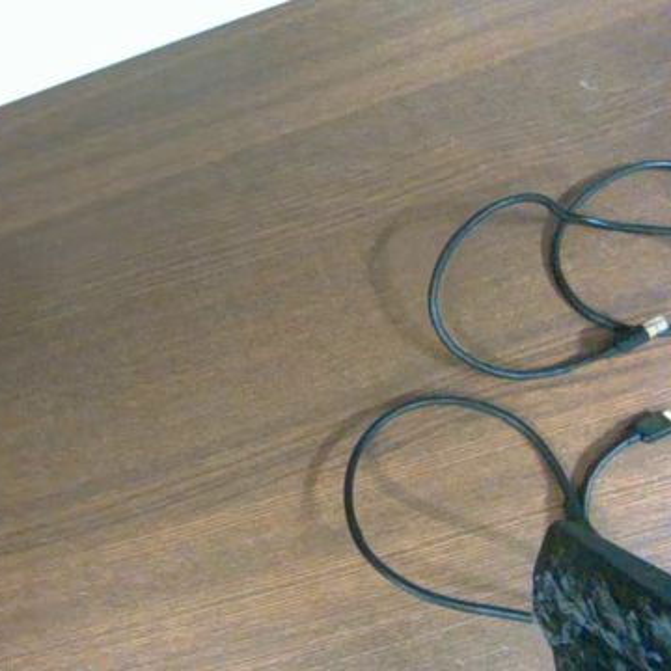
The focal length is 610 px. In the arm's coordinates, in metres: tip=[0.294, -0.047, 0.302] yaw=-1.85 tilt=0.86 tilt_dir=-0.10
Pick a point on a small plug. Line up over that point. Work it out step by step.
Small plug: pixel (658, 425)
Where the gripper would land: (351, 576)
Gap right in the picture ≈ 0.194 m
Gap up in the picture ≈ 0.088 m
Picture right, in the arm's axes = (cos(yaw), sin(yaw)) = (cos(-1.85), sin(-1.85)) = (-0.276, -0.961)
Picture up, in the arm's axes = (-sin(yaw), cos(yaw)) = (0.961, -0.276)
Move = gap right × picture right + gap up × picture up = 0.194 × (-0.276, -0.961) + 0.088 × (0.961, -0.276) = (0.031, -0.211) m
Target = tip + move = (0.294, -0.047) + (0.031, -0.211) = (0.325, -0.258) m
Length of the move = √(0.031² + (-0.211)²) = 0.213 m
Lined up before the move (within 0.02 m)? 0.213 ≥ 0.02, so no
